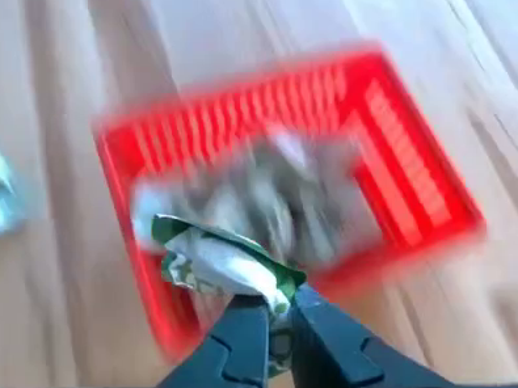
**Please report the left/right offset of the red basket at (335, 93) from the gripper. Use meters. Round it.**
0.04 m right

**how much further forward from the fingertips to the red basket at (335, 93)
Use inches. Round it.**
6 in

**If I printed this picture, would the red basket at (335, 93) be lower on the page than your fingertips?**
no

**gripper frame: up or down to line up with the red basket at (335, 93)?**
up

